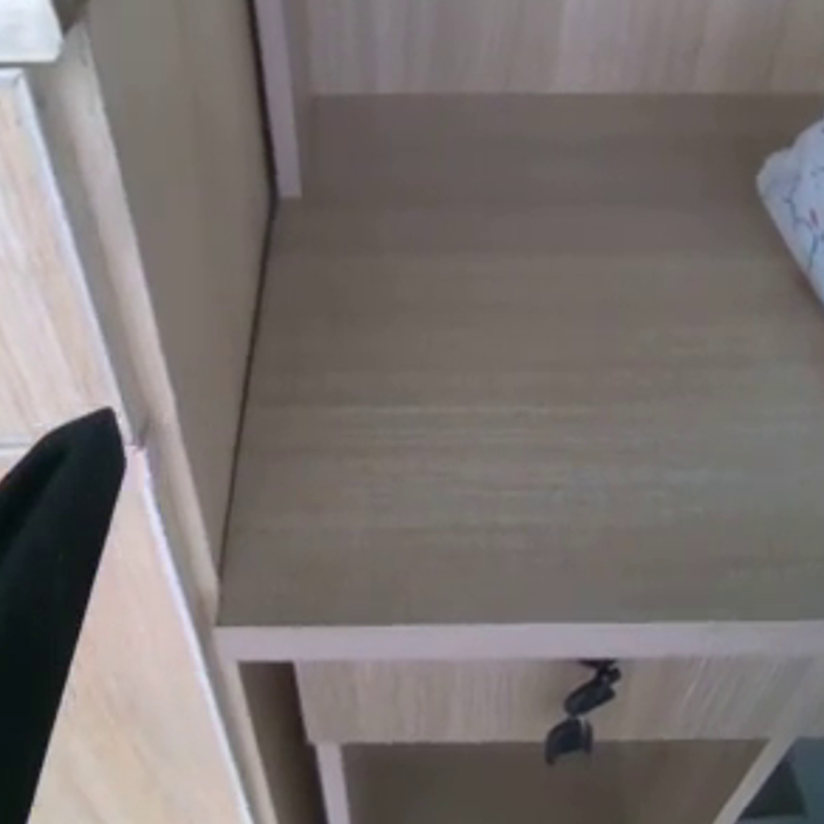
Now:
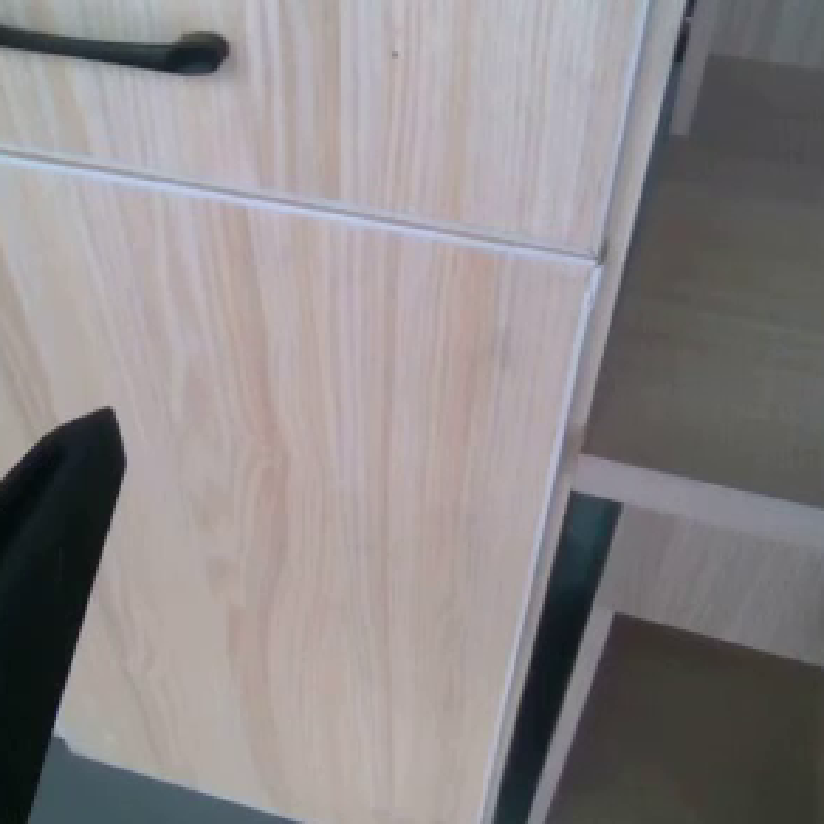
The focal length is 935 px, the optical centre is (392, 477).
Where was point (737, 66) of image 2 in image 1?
[344, 104]
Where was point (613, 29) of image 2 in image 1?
[25, 207]
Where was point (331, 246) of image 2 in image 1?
out of view
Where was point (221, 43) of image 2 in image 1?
out of view
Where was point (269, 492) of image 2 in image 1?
out of view
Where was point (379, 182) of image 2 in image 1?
out of view
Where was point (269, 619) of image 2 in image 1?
out of view
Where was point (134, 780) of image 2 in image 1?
out of view
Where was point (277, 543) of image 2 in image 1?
out of view
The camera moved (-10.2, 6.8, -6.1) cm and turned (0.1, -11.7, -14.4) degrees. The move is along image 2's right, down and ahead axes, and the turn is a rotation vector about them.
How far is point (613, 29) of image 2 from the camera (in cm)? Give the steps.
Same point in image 1: (25, 207)
Lens distortion: small
With the camera's turn undone = (25, 207) rotated by (-0.1, 11.7, 14.4) degrees = (303, 166)
Disparity in x = 303 - 613 = -310 px
Pixels from centre = 303 - 392 = -89 px
Depth = (focal length * move right - pixels from centre * move ahead) / disparity = (935 * (-10.2) - (-89) * (-6.1)) / (-310) = (-9537 - 542.9) / (-310) = -10079.9 / (-310) = 32.5 cm
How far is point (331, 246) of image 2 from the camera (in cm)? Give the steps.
Same point in image 1: out of view, so can't triangulate
Depth by eye: about 43.3 cm
